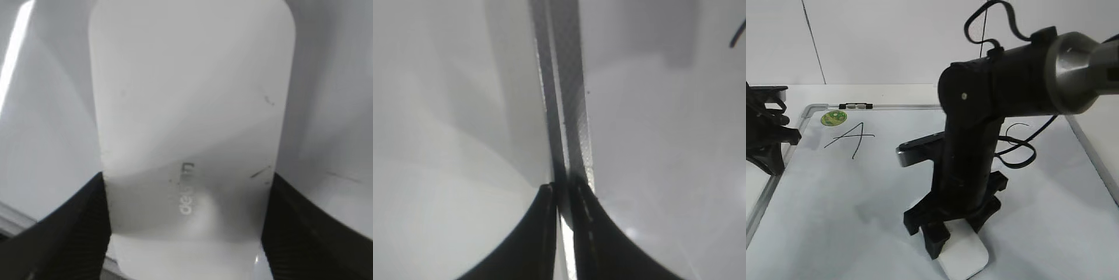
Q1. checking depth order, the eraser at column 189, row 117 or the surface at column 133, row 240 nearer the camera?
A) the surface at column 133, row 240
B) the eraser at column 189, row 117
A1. B

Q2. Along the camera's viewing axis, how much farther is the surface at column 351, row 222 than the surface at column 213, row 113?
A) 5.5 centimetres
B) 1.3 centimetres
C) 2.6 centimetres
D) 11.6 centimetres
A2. A

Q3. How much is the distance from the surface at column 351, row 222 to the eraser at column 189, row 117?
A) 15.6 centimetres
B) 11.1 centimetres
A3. B

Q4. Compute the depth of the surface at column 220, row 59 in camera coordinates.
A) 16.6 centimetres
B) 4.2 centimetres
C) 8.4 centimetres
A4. C

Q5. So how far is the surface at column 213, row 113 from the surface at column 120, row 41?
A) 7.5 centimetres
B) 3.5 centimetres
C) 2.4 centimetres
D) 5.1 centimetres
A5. B

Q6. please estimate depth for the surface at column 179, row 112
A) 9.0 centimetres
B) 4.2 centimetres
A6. A

